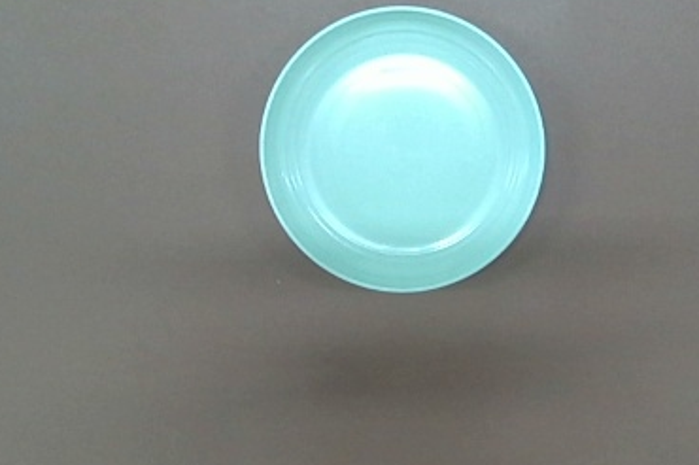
Q: Determine whether the plate at (403,131) is narrower than 10cm.
A) Yes
B) No
A: B) No
Q: Camera distance of the plate at (403,131)?
A) 430.5cm
B) 52.3cm
C) 105.6cm
D) 213.2cm
A: B) 52.3cm
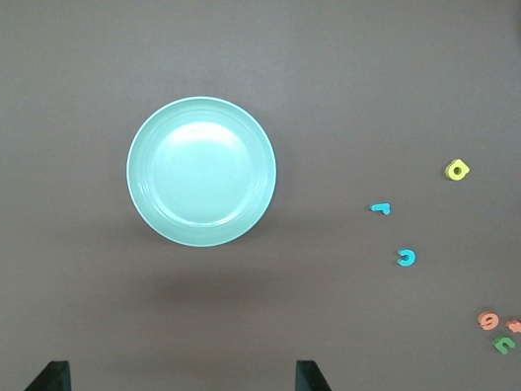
Q: Camera distance of the plate at (201,160)?
A) 86.1cm
B) 52.1cm
C) 142.4cm
A: B) 52.1cm
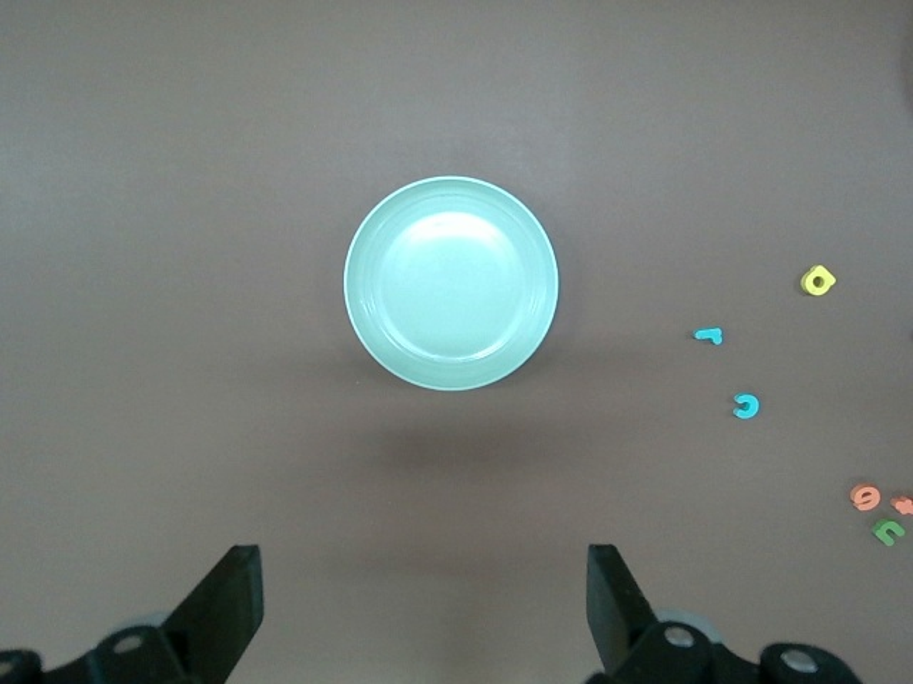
Q: Camera distance of the plate at (451,270)?
A) 100.8cm
B) 52.5cm
C) 193.5cm
A: B) 52.5cm
